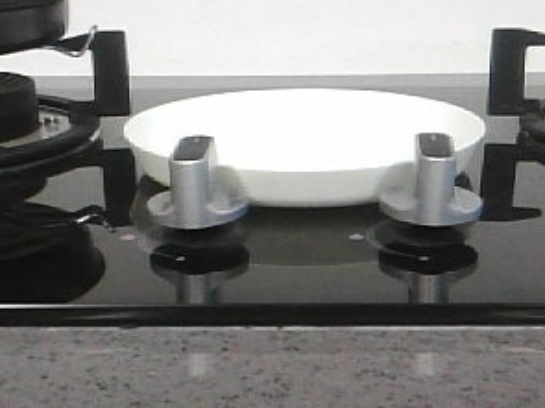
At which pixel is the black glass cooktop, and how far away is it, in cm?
(259, 202), 39.7 cm
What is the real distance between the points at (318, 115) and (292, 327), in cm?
26.9
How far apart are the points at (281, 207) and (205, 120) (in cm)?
15.5
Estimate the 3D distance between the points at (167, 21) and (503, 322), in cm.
55.8
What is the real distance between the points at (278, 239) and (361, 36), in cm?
42.9
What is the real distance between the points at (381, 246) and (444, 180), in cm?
6.6
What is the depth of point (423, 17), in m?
0.766
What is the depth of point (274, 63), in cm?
78.4
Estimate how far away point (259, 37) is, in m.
0.776
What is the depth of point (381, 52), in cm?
77.8
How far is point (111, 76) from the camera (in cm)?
53.3
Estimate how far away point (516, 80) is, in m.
0.530
